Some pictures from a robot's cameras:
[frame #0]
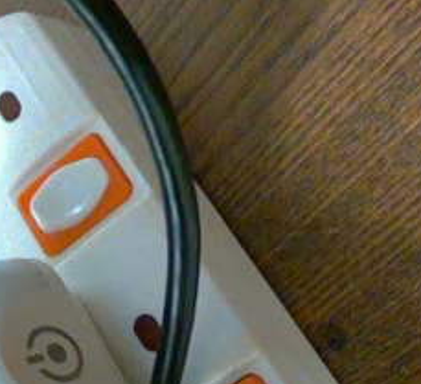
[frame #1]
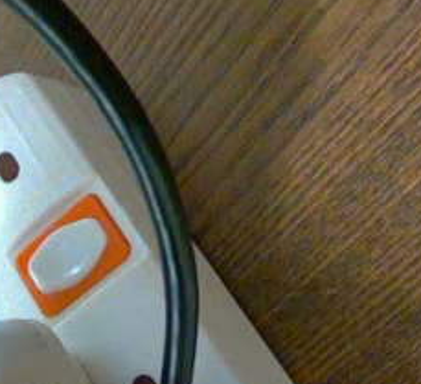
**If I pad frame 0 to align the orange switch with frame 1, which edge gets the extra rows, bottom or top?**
top

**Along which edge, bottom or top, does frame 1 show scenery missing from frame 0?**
top

